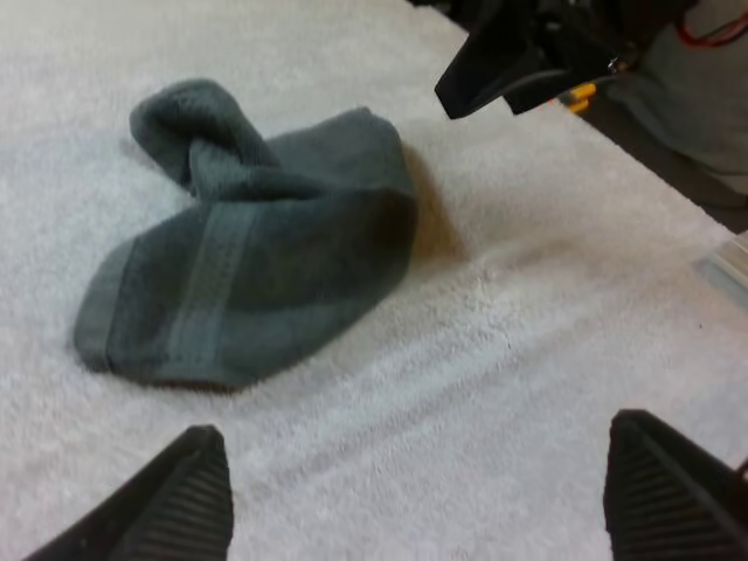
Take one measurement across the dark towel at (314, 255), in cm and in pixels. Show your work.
Physical size: about 16.7 cm
Edge pixels: (154, 227), (405, 272)
Apparent size = sqrt((405 - 154)^2 + (272 - 227)^2) = 255 px
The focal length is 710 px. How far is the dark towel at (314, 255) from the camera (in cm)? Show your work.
Distance from the camera = focal length * physical size / apparent size = 710 * 16.7 / 255 = 46.5 cm
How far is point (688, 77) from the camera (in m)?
1.232
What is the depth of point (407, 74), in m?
0.692
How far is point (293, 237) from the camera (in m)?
0.429
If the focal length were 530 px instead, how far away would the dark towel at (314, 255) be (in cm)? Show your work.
Distance from the camera = focal length * physical size / apparent size = 530 * 16.7 / 255 = 34.7 cm
